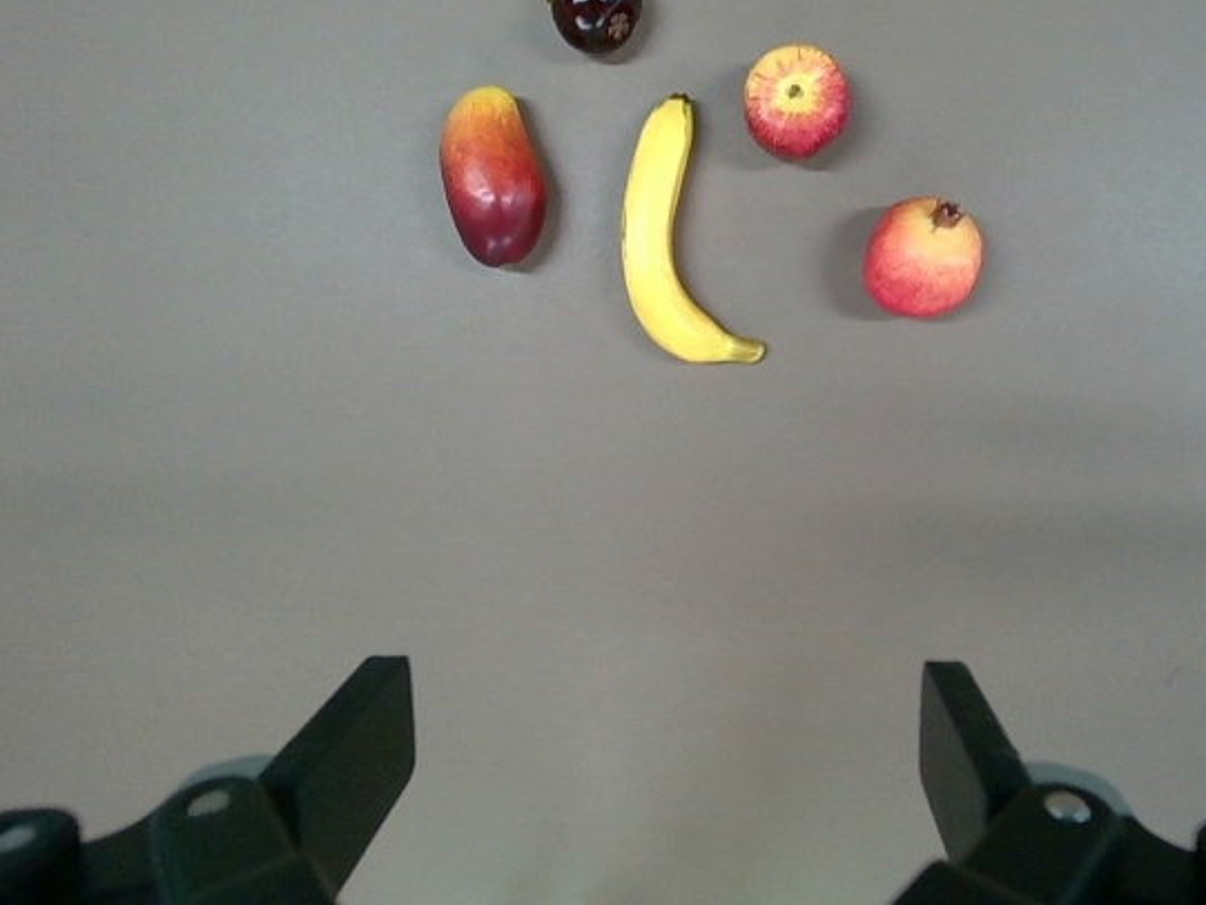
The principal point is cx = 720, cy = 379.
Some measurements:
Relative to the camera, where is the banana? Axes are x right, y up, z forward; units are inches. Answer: (-1.2, 1.5, 23.6)
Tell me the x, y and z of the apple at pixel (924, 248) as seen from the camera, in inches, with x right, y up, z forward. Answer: (5.1, 3.3, 21.5)
